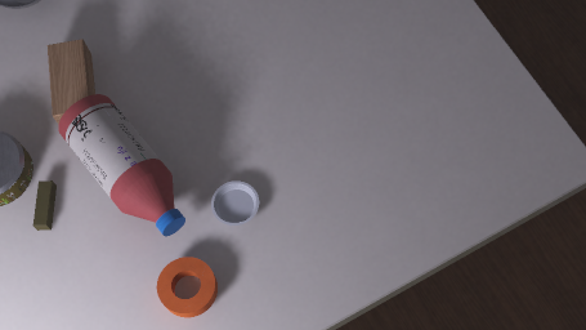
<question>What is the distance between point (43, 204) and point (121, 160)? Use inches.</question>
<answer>5</answer>
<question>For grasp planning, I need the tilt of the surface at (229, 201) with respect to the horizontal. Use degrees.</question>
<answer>1</answer>
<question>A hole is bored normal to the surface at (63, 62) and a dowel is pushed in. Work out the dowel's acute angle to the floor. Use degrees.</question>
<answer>90</answer>
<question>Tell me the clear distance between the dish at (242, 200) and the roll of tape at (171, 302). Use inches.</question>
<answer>2</answer>
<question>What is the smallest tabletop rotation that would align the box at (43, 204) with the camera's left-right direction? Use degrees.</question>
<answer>90</answer>
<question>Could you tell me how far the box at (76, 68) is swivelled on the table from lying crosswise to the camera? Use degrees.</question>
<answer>80</answer>
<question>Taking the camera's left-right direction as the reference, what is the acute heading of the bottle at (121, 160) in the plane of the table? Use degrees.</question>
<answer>51</answer>
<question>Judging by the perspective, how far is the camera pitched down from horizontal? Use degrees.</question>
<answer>65</answer>
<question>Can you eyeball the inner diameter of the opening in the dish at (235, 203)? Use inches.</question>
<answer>2</answer>
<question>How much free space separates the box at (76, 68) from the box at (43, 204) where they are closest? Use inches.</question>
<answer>3</answer>
